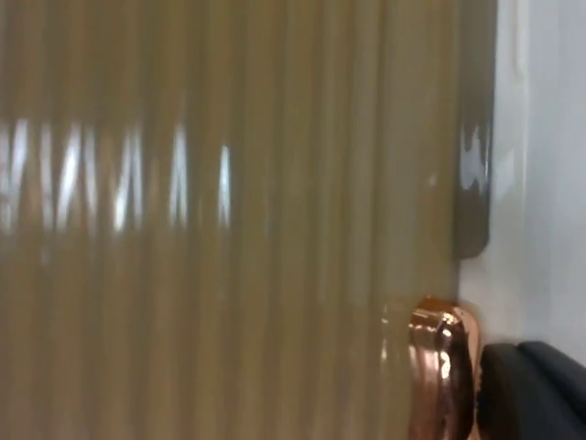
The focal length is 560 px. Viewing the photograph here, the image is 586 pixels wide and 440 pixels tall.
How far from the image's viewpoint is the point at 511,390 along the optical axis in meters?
0.097

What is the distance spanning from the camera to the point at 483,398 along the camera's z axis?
0.382 ft

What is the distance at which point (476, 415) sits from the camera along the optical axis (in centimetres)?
12.4

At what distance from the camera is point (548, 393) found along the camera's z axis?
9.4 centimetres

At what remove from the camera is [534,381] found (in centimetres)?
9.8

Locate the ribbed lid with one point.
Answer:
[230,230]
